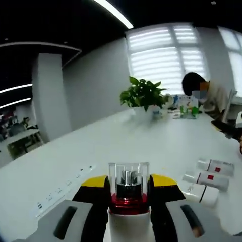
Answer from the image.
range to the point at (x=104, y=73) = 253 centimeters
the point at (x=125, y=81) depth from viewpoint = 234 centimeters
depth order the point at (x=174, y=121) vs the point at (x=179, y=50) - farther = The point at (x=179, y=50)
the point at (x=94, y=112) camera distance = 293 centimeters
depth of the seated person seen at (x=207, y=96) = 78 centimeters
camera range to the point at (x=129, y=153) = 39 centimeters
